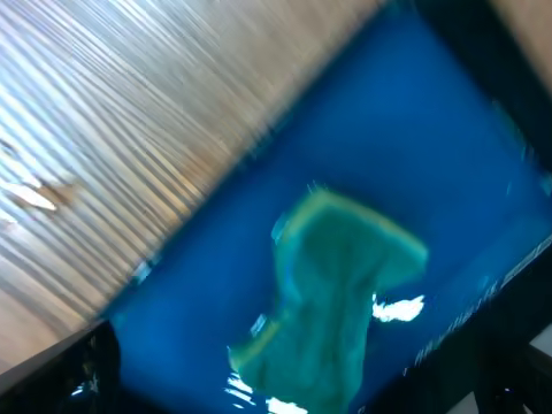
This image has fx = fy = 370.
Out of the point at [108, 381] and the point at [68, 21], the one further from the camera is the point at [68, 21].
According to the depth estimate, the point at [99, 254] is 19.9 centimeters from the camera.
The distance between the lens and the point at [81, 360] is 8.1 centimeters.
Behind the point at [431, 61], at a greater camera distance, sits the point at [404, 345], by 5.6 centimeters.
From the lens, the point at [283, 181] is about 19.2 centimeters away.
